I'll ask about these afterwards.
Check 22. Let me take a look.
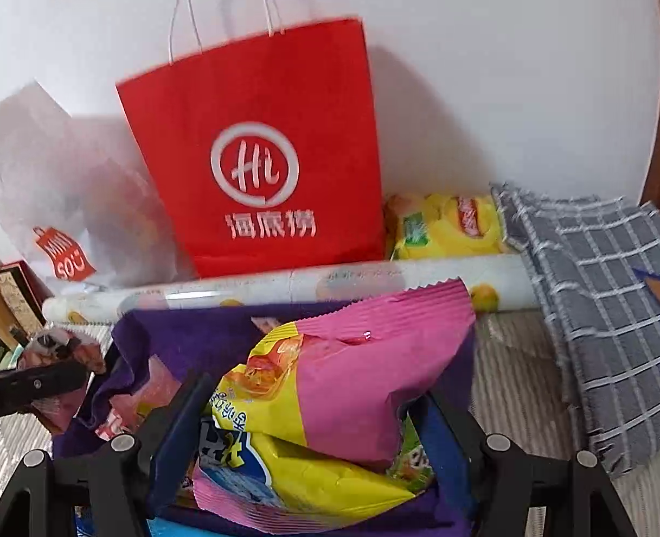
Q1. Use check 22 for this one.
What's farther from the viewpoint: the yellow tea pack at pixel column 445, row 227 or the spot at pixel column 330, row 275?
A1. The yellow tea pack at pixel column 445, row 227.

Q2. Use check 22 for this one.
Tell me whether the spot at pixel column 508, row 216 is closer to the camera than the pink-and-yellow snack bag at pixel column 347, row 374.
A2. No.

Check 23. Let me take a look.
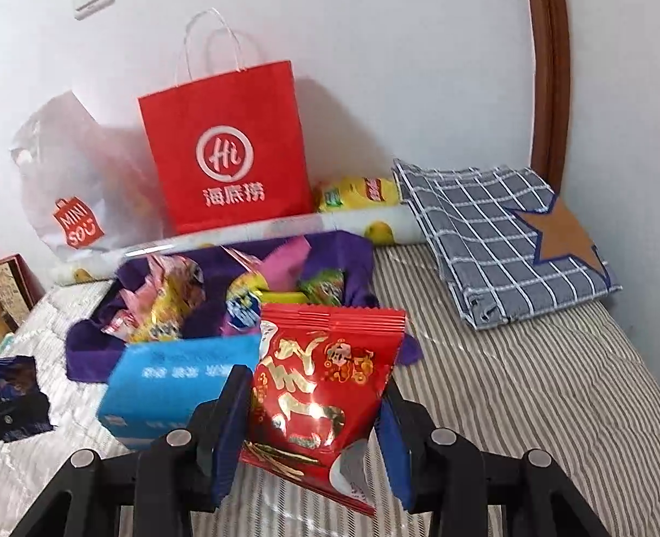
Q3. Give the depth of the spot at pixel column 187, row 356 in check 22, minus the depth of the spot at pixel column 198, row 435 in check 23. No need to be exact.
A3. 242 millimeters.

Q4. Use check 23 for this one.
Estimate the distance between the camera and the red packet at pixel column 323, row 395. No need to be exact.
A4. 93 millimeters.

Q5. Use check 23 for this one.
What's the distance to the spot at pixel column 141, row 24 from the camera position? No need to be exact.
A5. 388 millimeters.

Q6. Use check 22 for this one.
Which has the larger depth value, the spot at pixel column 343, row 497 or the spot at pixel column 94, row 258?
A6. The spot at pixel column 94, row 258.

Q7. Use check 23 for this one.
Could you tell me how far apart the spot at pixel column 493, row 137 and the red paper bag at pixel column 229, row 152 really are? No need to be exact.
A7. 474 millimeters.

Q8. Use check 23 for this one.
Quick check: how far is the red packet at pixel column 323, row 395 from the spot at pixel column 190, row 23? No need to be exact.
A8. 586 millimeters.

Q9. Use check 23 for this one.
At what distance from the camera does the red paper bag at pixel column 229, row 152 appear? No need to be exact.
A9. 440 millimeters.

